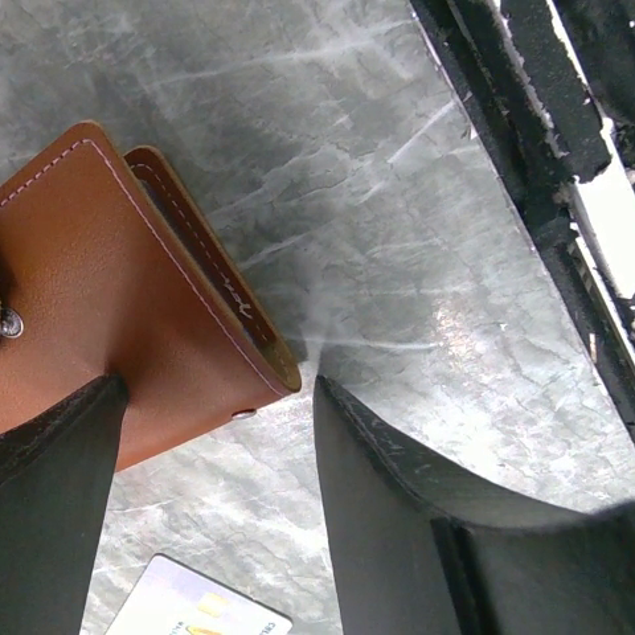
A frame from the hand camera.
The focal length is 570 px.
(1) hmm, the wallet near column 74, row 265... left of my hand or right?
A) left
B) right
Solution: A
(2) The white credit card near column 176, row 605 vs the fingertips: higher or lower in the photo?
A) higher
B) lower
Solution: B
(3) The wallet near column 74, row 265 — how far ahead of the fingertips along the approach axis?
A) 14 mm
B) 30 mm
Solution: A
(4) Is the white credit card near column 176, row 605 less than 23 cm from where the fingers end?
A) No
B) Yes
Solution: B
